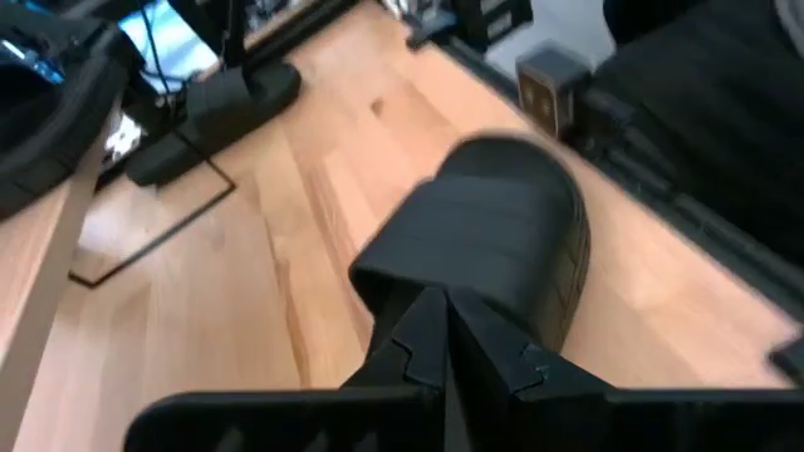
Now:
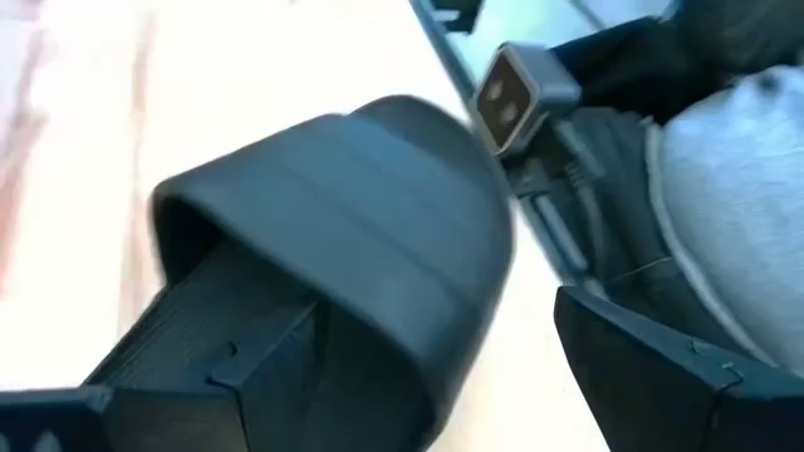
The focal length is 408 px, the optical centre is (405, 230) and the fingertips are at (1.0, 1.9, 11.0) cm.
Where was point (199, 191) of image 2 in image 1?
[367, 263]
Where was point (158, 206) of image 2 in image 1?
[352, 277]
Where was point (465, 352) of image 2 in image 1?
[548, 294]
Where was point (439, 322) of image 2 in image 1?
[519, 282]
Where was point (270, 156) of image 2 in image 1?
[396, 231]
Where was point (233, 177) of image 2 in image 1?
[381, 250]
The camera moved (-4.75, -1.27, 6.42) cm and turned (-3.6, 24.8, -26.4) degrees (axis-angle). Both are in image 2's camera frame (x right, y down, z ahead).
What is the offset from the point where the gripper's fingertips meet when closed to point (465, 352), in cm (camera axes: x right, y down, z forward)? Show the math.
Same point in image 1: (548, 294)
Lens distortion: small
With the camera's turn undone = (548, 294) rotated by (3.6, -24.8, 26.4) degrees = (336, 281)
Shift in x = 336 − 465 = -129 px
Pixels from centre = 336 − 405 = -69 px
Depth = (focal length × move right − pixels from centre × move ahead) ÷ shift = (408 × (-4.75) − (-69) × 6.42) ÷ (-129) = (-1938 − (-442.98)) ÷ (-129) = -1495.02 ÷ (-129) = 11.6 cm
Right of the camera = (x − centre x) × depth ÷ focal length = (465 − 405) × 11.6 ÷ 408 = 1.7 cm
Down from the camera = (y − centre y) × depth ÷ focal length = (352 − 230) × 11.6 ÷ 408 = 3.5 cm
Offset = (right, down, depth) − fingertips = (1.7, 3.5, 11.6) − (1.0, 1.9, 11.0) = (0.7, 1.6, 0.6) cm
Between the fingers? maybe
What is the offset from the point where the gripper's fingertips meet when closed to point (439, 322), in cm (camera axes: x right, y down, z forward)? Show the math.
Same point in image 1: (519, 282)
Lens distortion: small
With the camera's turn undone = (519, 282) rotated by (3.6, -24.8, 26.4) degrees = (316, 260)
Shift in x = 316 − 439 = -123 px
Pixels from centre = 316 − 405 = -89 px
Depth = (focal length × move right − pixels from centre × move ahead) ÷ shift = (408 × (-4.75) − (-89) × 6.42) ÷ (-123) = (-1938 − (-571.38)) ÷ (-123) = -1366.62 ÷ (-123) = 11.1 cm
Right of the camera = (x − centre x) × depth ÷ focal length = (439 − 405) × 11.1 ÷ 408 = 0.9 cm
Down from the camera = (y − centre y) × depth ÷ focal length = (322 − 230) × 11.1 ÷ 408 = 2.5 cm
Offset = (right, down, depth) − fingertips = (0.9, 2.5, 11.1) − (1.0, 1.9, 11.0) = (-0.1, 0.6, 0.1) cm
Between the fingers? yes
